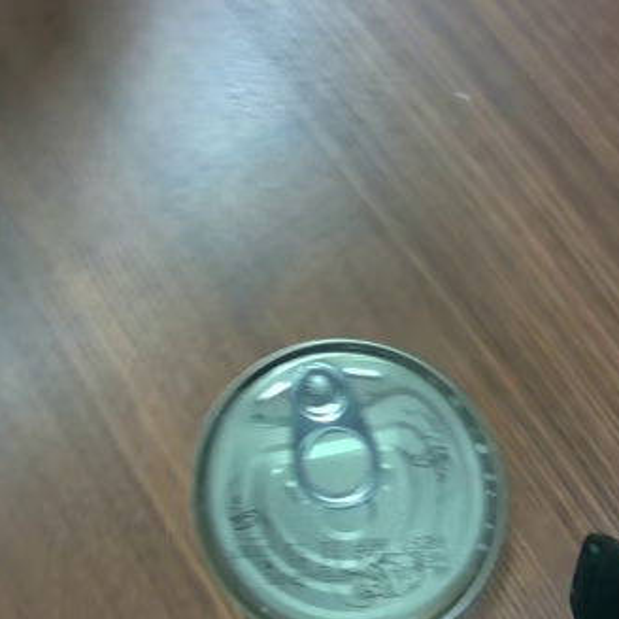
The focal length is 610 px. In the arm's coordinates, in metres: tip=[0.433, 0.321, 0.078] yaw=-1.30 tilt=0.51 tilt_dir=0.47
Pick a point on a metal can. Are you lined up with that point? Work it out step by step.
Metal can: pixel (350, 493)
Spot straight below the gripper: (307, 488)
Gap right in the image ~ 0.011 m
Gap up in the image ~ -0.001 m
Image right, in the arm's axes = (cos(yaw), sin(yaw)) = (cos(-1.30), sin(-1.30)) = (0.267, -0.964)
Image up, in the arm's axes = (-sin(yaw), cos(yaw)) = (0.964, 0.267)
Move = gap right * image right + gap up * image up = 0.011 * (0.267, -0.964) + (-0.001) * (0.964, 0.267) = (0.002, -0.011) m
New position = tip + move = (0.433, 0.321) + (0.002, -0.011) = (0.435, 0.310) m
Length of the move = sqrt(0.002**2 + (-0.011)**2) = 0.011 m
Lined up (within 0.02 m)? 0.011 < 0.02, so yes
